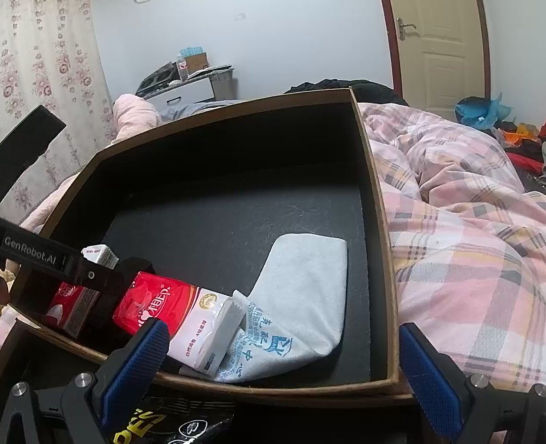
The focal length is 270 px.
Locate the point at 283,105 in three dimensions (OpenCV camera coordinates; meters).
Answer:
(0.010, -0.114, 0.245)

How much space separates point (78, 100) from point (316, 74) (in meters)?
1.879

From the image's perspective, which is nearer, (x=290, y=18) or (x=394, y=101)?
(x=394, y=101)

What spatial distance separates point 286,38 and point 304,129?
2.076 meters

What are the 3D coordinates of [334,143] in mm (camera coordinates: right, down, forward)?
(62, -82, 265)

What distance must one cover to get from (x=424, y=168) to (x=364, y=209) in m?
0.165

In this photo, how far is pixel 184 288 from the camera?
0.186 meters

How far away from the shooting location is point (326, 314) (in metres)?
0.172

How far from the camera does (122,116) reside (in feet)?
1.884

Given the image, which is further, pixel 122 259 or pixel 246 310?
pixel 122 259

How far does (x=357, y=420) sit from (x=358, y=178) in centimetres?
21.2

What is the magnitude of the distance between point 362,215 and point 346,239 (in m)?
0.030

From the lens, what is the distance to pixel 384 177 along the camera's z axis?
0.328 metres

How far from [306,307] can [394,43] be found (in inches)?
92.42

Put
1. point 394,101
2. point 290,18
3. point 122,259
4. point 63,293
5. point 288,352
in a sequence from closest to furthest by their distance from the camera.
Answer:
point 288,352, point 63,293, point 122,259, point 394,101, point 290,18

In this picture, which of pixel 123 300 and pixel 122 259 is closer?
pixel 123 300

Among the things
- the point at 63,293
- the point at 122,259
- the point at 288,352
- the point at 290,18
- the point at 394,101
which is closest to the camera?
the point at 288,352

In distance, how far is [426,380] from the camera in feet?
0.230

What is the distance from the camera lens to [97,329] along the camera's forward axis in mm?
196

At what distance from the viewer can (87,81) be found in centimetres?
157.2

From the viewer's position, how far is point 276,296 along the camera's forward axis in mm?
188

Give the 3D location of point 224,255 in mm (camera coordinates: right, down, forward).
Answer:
(-43, 29, 237)

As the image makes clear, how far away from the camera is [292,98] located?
23.9 cm
